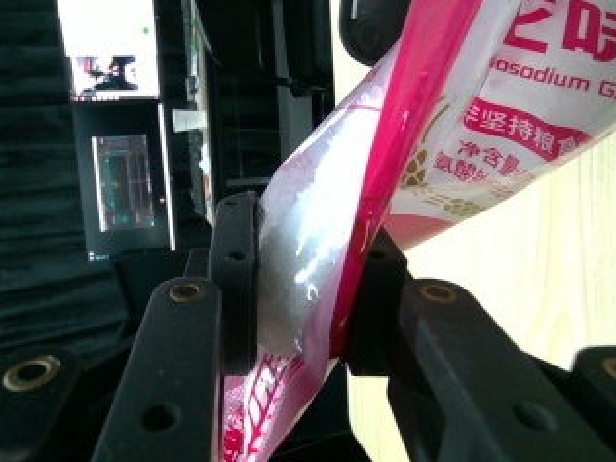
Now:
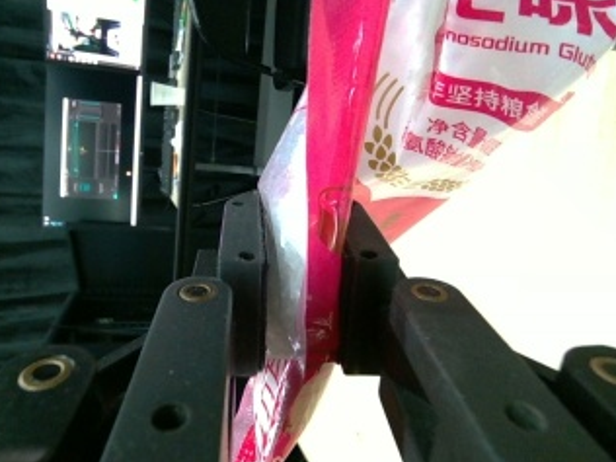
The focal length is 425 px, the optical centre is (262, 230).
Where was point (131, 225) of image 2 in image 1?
[171, 249]
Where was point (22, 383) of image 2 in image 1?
on the gripper
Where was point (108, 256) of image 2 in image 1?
[153, 282]
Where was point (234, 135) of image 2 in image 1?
[259, 146]
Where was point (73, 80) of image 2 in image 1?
[98, 119]
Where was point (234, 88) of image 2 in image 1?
[254, 100]
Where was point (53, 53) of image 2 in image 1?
[77, 96]
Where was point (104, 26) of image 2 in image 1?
[120, 62]
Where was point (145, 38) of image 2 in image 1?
[160, 66]
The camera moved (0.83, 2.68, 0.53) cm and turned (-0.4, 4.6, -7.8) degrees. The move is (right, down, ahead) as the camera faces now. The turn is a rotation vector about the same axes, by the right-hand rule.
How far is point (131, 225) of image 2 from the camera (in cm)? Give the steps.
In image 1: (171, 249)
Lens distortion: small
Without the rotation = (171, 249) rotated by (0.4, -4.6, 7.8) degrees = (133, 231)
Parallax in y = 231 - 225 = 6 px, too small to triangulate
Depth by eye ≈ 178.5 cm
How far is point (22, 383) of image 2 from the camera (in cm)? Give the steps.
In image 1: it moves with the camera, so can't triangulate
Depth by eye ≈ 5.7 cm
